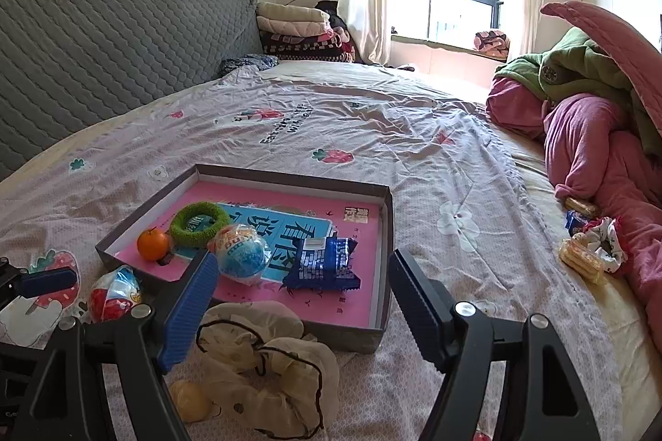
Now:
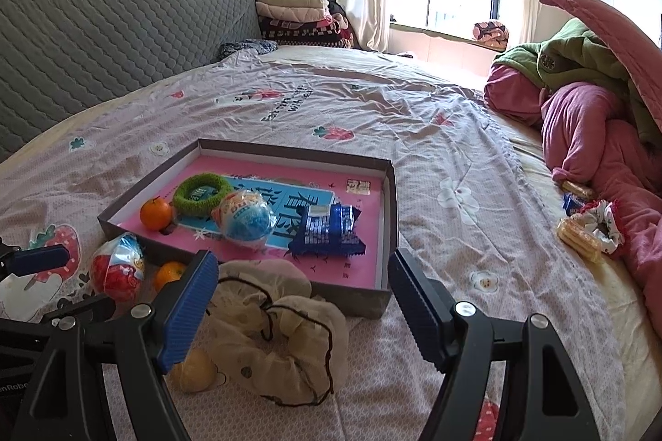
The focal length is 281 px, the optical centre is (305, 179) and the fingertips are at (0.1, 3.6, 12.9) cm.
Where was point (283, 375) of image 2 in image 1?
[274, 411]
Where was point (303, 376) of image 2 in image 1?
[294, 412]
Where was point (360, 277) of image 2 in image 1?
[354, 313]
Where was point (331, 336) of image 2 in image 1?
[321, 376]
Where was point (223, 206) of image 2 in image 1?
[217, 240]
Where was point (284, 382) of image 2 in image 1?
[276, 417]
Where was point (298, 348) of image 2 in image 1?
[290, 386]
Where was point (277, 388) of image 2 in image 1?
[269, 422]
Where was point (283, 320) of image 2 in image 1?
[274, 360]
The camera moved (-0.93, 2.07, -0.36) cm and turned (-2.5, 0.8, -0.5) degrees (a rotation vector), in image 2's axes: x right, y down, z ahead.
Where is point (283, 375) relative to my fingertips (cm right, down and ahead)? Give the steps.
In image 1: (274, 411)
Lens distortion: too large to triangulate
Depth: about 14.1 cm
Right of the camera: about -1.3 cm
Down from the camera: about 12.0 cm
From the fingertips = (right, down, depth) - fingertips = (-1.3, 12.0, 14.1) - (0.1, 3.6, 12.9) = (-1.4, 8.4, 1.2) cm
If I closed now, would that point be between the fingertips? no
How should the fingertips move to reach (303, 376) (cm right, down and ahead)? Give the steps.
In image 1: (294, 412)
Lens distortion: too large to triangulate
Depth: about 14.5 cm
Right of the camera: about -0.1 cm
Down from the camera: about 12.4 cm
From the fingertips = (right, down, depth) - fingertips = (-0.1, 12.4, 14.5) - (0.1, 3.6, 12.9) = (-0.2, 8.8, 1.6) cm
If I closed now, would that point be between the fingertips? no
